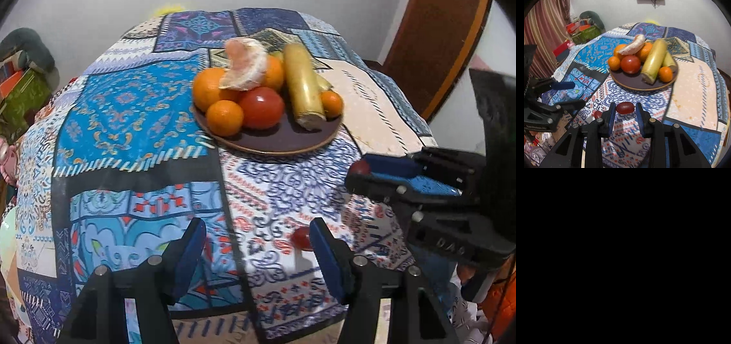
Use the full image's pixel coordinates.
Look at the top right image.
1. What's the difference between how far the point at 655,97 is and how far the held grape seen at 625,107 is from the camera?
5 cm.
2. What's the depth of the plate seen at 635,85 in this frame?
18 cm.
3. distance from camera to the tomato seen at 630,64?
18 cm.
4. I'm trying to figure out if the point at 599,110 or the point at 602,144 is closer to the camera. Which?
The point at 602,144.
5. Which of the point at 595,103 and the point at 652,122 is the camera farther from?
The point at 595,103.
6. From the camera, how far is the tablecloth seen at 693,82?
17 cm.
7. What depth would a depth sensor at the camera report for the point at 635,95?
17 cm.
